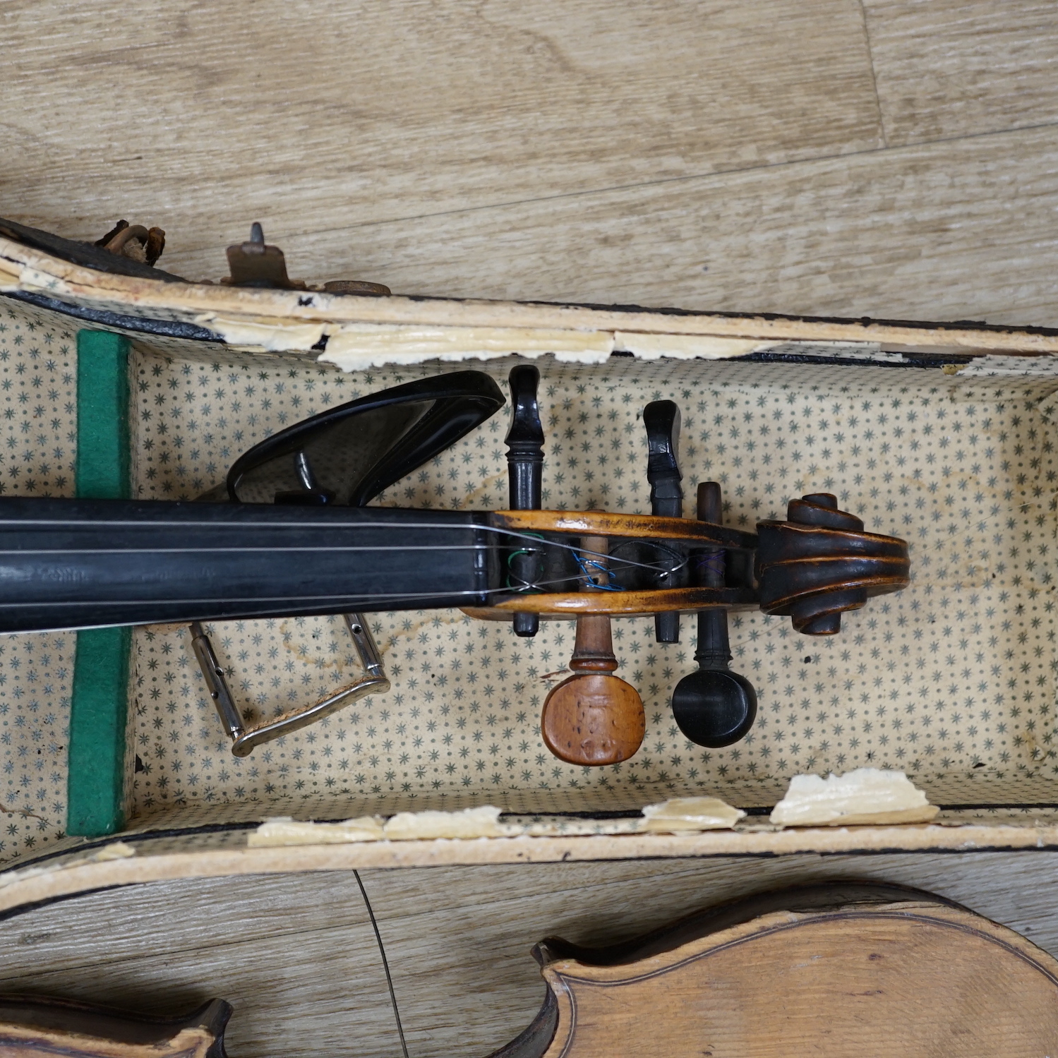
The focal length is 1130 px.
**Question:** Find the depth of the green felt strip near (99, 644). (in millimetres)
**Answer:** 288mm.

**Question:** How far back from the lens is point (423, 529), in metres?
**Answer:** 0.272m.

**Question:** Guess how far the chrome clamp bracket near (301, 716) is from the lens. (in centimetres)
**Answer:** 30.8cm.

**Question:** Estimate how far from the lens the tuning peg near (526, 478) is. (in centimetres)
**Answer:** 27.9cm.

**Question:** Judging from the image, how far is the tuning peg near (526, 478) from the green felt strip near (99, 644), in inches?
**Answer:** 4.6in.

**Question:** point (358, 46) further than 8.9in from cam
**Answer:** Yes.

